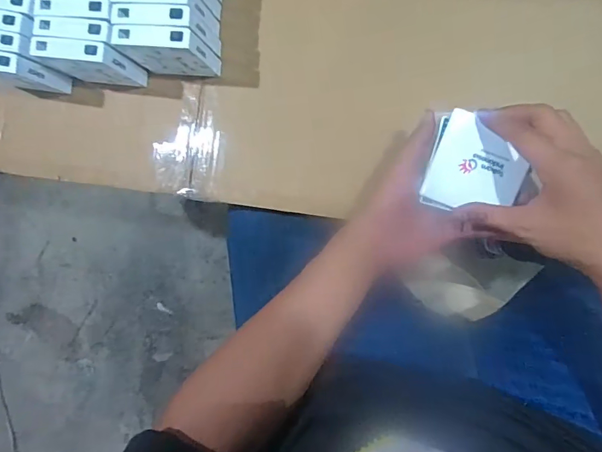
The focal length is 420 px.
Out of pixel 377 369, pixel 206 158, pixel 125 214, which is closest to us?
pixel 377 369

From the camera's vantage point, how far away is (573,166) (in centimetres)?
30.5

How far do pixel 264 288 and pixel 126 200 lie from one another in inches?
39.62

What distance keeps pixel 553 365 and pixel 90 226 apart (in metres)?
1.38

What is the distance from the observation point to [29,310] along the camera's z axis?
4.797 ft

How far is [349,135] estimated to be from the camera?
49.3cm

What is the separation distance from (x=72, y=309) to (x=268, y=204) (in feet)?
3.91

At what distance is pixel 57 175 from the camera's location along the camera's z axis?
0.56 meters

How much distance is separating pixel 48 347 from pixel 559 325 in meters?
1.56

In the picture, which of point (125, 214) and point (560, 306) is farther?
point (125, 214)

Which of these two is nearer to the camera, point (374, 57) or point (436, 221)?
point (436, 221)

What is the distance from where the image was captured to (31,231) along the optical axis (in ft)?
4.78

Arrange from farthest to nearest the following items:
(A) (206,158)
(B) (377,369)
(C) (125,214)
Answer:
(C) (125,214) → (A) (206,158) → (B) (377,369)

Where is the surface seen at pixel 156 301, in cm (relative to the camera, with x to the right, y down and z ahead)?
(-46.6, 24.4, 138.1)

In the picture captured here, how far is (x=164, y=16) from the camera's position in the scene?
42.9 cm

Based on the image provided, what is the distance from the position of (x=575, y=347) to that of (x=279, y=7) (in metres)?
0.49

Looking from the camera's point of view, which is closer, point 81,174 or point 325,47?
point 325,47

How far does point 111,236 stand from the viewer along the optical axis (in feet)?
4.59

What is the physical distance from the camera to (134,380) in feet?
4.63

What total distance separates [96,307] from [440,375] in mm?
1302

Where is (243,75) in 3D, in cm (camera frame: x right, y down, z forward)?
(-6.8, -17.9, 50.4)

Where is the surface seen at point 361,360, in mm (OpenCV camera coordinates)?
(63, 140, 434)

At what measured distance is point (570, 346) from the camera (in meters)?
0.41
